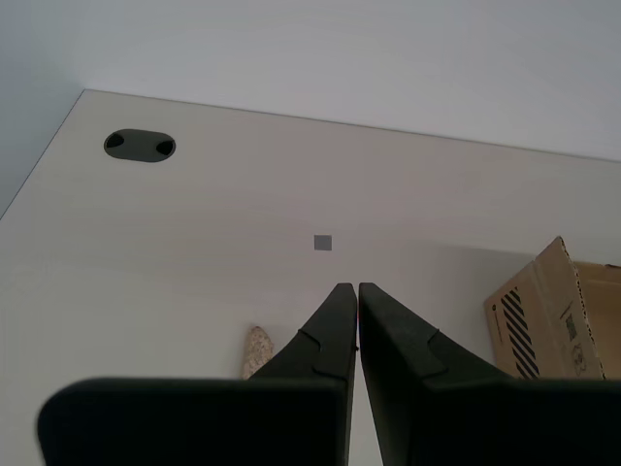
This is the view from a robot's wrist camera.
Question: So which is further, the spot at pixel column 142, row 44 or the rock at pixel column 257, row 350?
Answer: The spot at pixel column 142, row 44

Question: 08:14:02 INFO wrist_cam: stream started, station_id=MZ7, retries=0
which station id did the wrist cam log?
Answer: The station id is MZ7.

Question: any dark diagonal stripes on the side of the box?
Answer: Yes, there's a strip of dark diagonal stripes on it.

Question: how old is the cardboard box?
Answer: can't tell from the photo

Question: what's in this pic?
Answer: A black gripper over a pale tabletop with a lumpy tan object partly behind it, a cardboard box at the right, a small grey square and a dark oval fitting near the back left.

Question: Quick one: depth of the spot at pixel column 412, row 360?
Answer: 6.3 cm

